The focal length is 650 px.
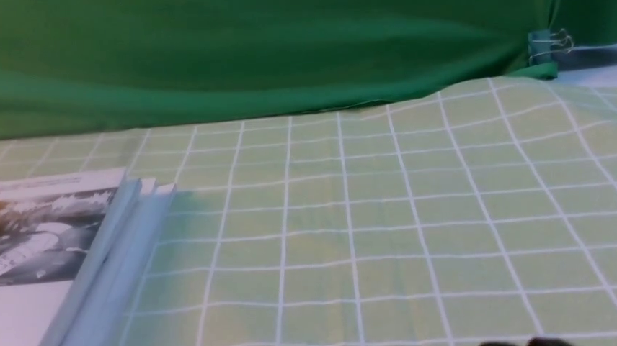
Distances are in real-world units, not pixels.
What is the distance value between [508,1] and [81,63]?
0.40m

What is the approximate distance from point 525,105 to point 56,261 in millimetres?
387

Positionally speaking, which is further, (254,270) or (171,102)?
(171,102)

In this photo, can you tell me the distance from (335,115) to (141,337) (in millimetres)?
307

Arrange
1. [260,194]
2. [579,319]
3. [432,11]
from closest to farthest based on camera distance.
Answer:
[579,319], [260,194], [432,11]

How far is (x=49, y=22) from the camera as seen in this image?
60.8cm

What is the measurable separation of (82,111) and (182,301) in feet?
1.05

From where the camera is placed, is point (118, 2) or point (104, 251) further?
point (118, 2)

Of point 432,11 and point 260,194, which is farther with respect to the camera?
point 432,11

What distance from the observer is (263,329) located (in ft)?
1.16

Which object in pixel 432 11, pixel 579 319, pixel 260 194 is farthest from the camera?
pixel 432 11

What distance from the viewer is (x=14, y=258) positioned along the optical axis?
1.216ft

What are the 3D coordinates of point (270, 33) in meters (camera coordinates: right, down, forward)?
(-0.035, -0.128, 0.611)

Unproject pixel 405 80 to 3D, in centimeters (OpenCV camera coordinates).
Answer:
(9.1, -8.6, 62.6)

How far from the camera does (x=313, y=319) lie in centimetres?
35.9

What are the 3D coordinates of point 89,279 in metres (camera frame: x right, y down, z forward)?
(-0.125, 0.061, 0.365)

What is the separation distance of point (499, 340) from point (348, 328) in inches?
3.03

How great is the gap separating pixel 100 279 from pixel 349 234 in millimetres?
160

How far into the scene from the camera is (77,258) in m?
0.37

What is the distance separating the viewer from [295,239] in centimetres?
43.2

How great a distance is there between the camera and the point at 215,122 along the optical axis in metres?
0.62

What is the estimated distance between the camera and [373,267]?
1.297ft

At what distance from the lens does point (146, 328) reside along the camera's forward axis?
363 mm
